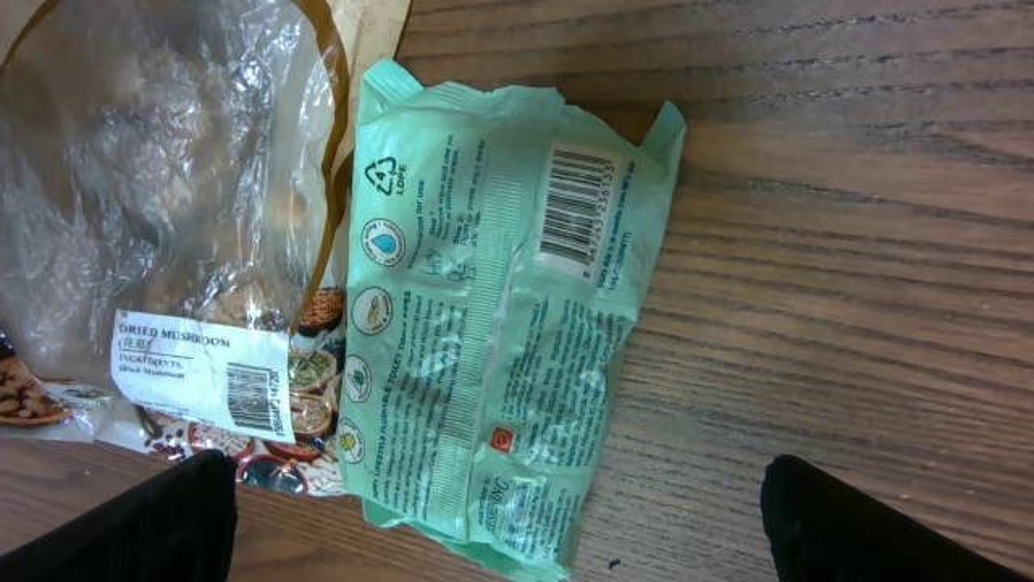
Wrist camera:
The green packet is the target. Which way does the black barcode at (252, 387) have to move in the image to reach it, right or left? Right
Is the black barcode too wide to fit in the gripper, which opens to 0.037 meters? Nope
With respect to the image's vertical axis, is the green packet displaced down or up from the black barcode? Up
